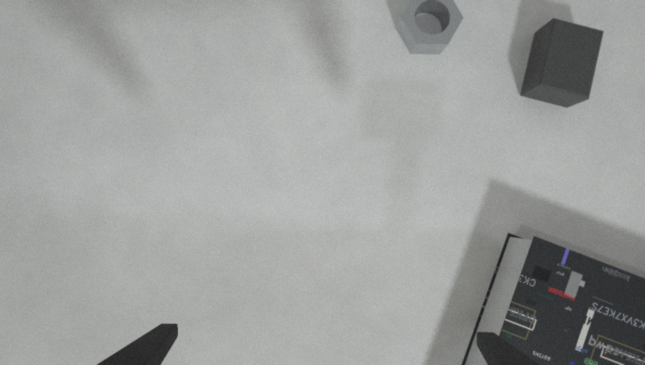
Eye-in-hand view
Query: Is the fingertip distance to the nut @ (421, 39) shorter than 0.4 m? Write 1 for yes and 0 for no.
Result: 1
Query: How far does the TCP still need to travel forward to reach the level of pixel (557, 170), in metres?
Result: 0.125 m.
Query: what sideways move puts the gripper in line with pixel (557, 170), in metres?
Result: Right by 0.141 m.
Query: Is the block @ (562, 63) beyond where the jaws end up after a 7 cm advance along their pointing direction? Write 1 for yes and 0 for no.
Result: 1
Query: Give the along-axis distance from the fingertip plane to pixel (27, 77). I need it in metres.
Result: 0.126 m.
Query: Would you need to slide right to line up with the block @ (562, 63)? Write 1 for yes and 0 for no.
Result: 1
